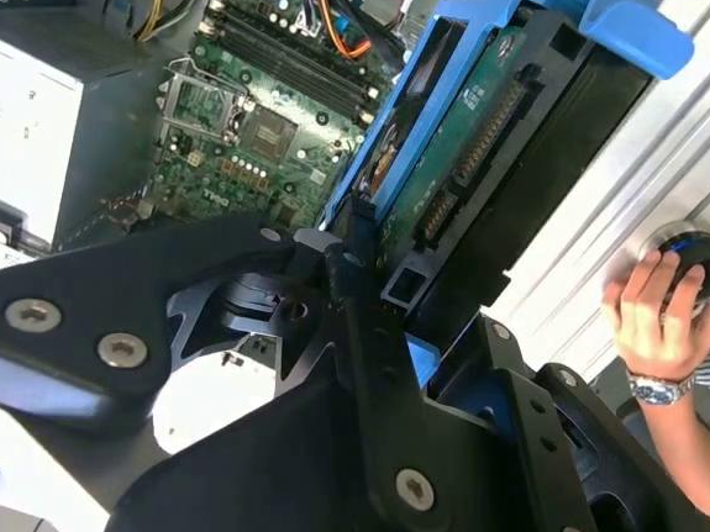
Between the spot at pixel [646, 172] and the spot at pixel [41, 419], the one more in the foreground is the spot at pixel [41, 419].
From the viewpoint of this photo, the spot at pixel [343, 262] is 121 mm away.
Going straight from the spot at pixel [601, 300] to the spot at pixel [40, 401] covers 527 mm.
The spot at pixel [601, 300] has a depth from the camera of 499 mm.
Looking through the camera, the spot at pixel [501, 319] is about 543 mm away.
The camera depth at the spot at pixel [40, 401] is 65 mm.
The spot at pixel [227, 378] lies at roughly 392 mm from the camera.
